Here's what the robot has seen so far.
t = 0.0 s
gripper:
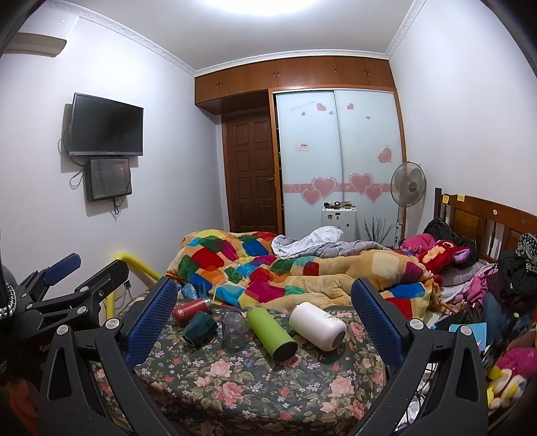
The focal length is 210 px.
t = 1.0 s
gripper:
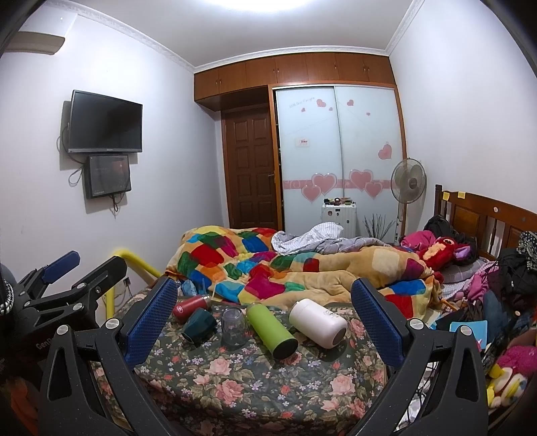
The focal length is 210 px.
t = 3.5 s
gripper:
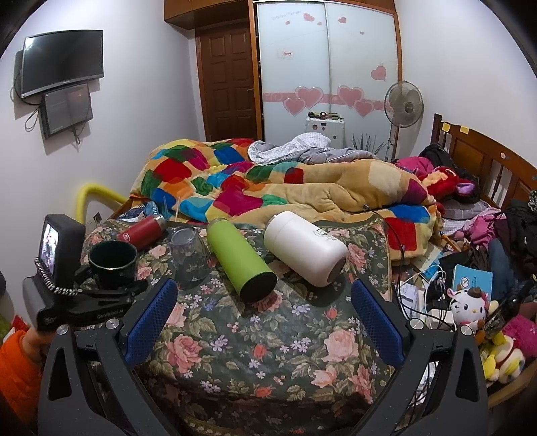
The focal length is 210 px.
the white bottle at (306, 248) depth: 0.30 m
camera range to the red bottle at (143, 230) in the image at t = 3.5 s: 0.41 m
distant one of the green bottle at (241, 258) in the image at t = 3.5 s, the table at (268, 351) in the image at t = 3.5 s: The green bottle
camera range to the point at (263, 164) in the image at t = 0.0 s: 2.90 m
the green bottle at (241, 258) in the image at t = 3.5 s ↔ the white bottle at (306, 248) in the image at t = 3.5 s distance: 0.10 m
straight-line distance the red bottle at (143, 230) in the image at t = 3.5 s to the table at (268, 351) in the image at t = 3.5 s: 0.36 m
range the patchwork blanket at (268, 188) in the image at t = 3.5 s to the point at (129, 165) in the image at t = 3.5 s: 1.39 m
